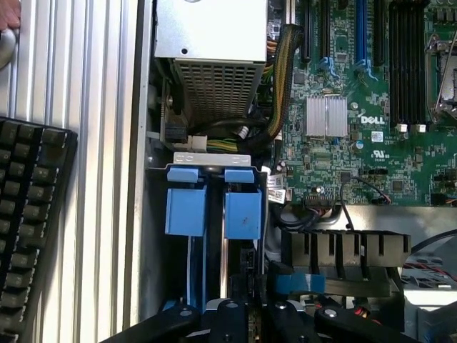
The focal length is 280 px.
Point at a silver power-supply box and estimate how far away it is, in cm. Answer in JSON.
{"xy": [211, 36], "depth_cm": 15.4}
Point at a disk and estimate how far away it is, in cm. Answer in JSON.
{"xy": [243, 215], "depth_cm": 15.8}
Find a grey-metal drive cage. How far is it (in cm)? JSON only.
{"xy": [213, 159], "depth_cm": 16.0}
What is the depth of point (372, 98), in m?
0.30
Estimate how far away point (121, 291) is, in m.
0.31
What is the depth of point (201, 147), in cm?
21.4
